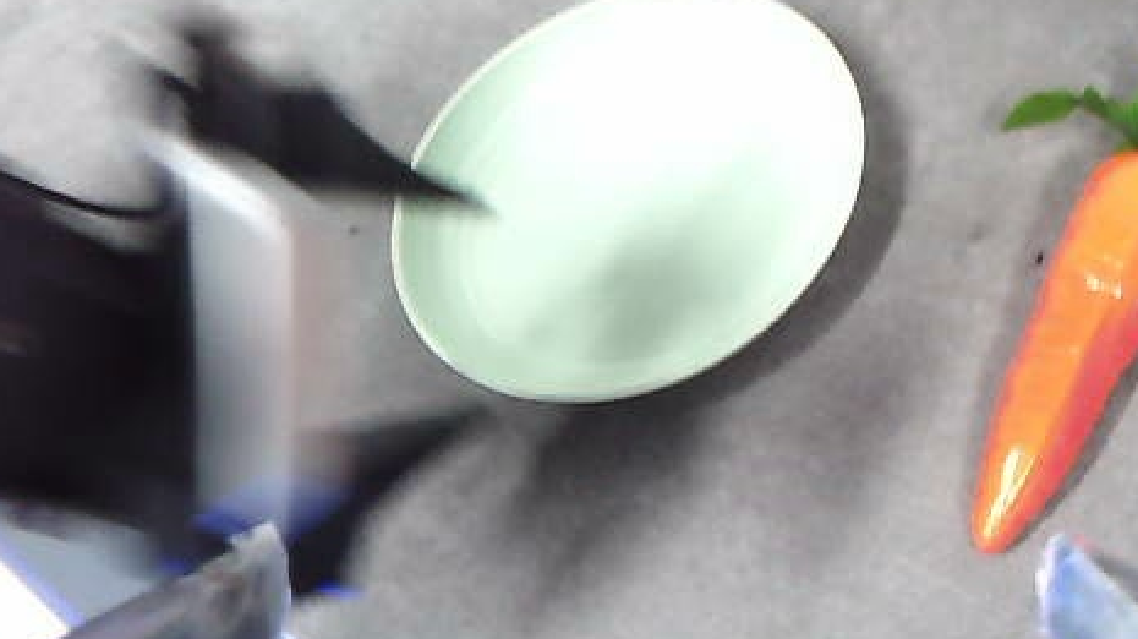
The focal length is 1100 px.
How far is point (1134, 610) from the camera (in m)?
0.113
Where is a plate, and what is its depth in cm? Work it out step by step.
Location: (661, 148)
Edges: (424, 337), (835, 49)
Apparent span = √((835 - 424)² + (337 - 49)²) = 502 px
Physical span ≈ 20.0 cm
Distance from the camera = focal length · physical span / apparent span = 1100 · 20.0 / 502 = 43.8 cm
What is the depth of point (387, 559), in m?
0.422
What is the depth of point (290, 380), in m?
0.236
